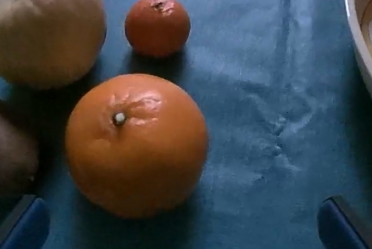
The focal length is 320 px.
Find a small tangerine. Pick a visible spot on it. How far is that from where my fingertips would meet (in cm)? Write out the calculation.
Where the fingertips would meet: pixel (184, 196), depth ≈ 12.9 cm
Small tangerine: pixel (157, 26), depth ≈ 16.5 cm
Ahead = object depth - fingertip depth = 16.5 - 12.9 = 3.6 cm
Right of the fingertips ≈ -1.3 cm
Down from the fingertips ≈ -8.0 cm
Straight-line distance = √(ahead² + right² + down²) = √(3.6² + (-1.3)² + (-8.0)²) = 8.9 cm
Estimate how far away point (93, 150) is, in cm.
11.2
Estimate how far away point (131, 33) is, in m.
0.172
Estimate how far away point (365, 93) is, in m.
0.165
